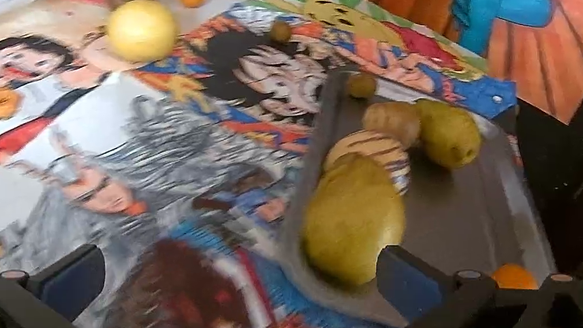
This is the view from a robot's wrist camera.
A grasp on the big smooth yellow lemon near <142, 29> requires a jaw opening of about 6.0 centimeters.
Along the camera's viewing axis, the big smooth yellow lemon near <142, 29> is 33.2 centimeters out.
